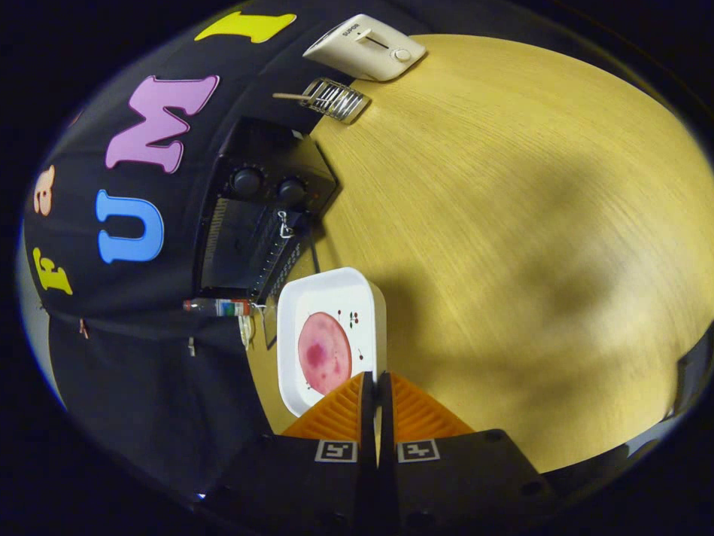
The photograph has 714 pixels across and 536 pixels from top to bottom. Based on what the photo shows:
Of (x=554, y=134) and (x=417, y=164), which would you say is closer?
(x=554, y=134)

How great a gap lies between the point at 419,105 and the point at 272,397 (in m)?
0.808

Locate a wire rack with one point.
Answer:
[336, 98]

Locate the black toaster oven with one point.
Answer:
(261,214)

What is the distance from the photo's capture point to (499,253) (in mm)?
167

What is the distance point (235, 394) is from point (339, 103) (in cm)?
107.6

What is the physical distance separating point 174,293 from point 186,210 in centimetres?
45.2

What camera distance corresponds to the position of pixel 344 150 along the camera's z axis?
35.1 centimetres

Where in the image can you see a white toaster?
[368, 47]

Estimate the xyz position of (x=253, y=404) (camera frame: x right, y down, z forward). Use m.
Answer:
(-0.426, 0.610, 0.743)

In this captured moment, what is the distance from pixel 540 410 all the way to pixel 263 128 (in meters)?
0.588

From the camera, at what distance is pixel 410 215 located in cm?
24.1

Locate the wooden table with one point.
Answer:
(531, 245)

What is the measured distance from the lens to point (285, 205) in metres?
0.332

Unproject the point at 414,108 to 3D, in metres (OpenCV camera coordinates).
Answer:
(0.069, -0.243, 0.244)

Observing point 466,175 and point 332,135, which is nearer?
point 466,175

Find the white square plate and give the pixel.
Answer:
(368, 292)

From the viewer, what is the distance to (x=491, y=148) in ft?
0.560

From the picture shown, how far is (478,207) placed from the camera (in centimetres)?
18.3

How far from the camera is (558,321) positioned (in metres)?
0.124

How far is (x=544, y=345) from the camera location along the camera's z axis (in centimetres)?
13.0

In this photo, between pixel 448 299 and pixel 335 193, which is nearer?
pixel 448 299
